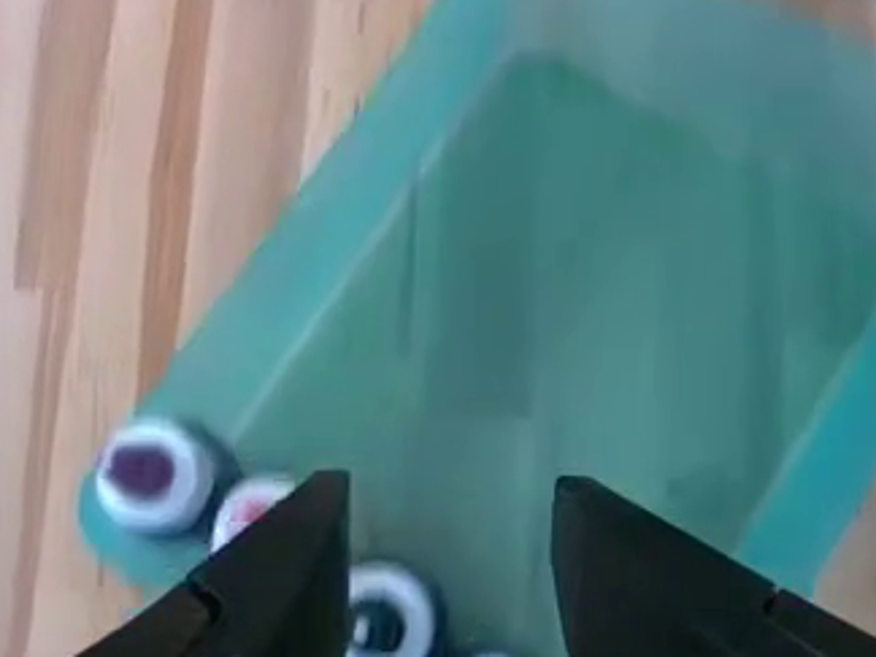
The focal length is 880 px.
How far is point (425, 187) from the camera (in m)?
0.344
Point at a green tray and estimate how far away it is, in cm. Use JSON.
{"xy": [617, 269], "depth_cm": 32.7}
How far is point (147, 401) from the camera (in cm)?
33.4
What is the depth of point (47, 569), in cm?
32.1
